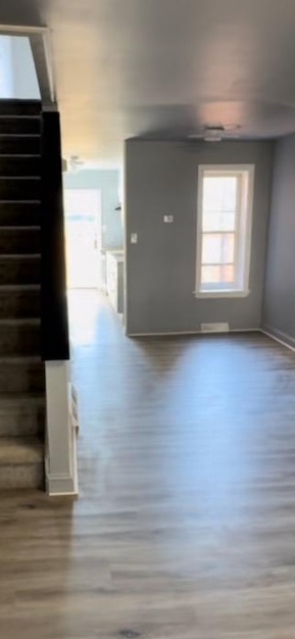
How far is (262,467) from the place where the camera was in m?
3.21

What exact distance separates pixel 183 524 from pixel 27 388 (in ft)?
4.16

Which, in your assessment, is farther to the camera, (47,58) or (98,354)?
(98,354)

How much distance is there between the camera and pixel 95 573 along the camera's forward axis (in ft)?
7.20

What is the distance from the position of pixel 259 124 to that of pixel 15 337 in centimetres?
335

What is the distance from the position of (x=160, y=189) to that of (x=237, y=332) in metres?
2.01

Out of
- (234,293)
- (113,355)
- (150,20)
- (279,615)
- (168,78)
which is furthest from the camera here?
(234,293)

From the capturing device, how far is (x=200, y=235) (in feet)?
21.9

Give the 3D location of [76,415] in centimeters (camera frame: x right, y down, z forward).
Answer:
(-49, 66, 355)

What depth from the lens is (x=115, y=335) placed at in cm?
672

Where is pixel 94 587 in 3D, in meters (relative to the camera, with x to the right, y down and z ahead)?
(-0.22, 1.10, 2.10)

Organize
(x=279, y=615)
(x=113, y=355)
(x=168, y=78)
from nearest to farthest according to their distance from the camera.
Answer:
(x=279, y=615), (x=168, y=78), (x=113, y=355)

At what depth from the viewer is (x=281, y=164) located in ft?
21.2

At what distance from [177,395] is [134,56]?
2.55 m

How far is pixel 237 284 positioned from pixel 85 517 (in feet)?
15.8

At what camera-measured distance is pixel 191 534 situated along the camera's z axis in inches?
98.1

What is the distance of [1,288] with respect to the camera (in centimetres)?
365

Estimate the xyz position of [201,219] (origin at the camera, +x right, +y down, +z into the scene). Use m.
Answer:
(0.63, -1.16, 6.66)

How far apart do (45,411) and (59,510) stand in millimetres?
570

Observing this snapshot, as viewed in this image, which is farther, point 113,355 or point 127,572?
point 113,355

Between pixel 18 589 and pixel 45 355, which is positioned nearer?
pixel 18 589

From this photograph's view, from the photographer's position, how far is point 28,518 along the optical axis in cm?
261

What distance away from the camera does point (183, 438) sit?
360 cm
